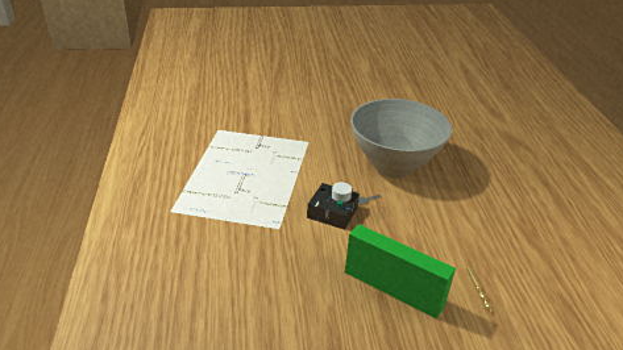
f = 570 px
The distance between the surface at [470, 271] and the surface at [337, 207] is 0.252 metres.
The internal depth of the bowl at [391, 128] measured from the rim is 0.105 metres.
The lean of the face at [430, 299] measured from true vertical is 0 degrees.
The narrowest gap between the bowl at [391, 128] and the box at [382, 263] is 0.205 metres.
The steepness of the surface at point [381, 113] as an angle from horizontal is 66 degrees.
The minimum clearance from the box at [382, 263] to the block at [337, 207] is 0.083 metres.
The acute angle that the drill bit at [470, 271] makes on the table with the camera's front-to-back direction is 11 degrees.
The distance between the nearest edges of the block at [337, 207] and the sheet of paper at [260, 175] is 0.043 metres.
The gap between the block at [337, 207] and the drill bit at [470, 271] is 0.219 metres.
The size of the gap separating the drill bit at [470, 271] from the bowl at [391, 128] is 0.228 metres.
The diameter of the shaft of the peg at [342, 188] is 0.036 metres.
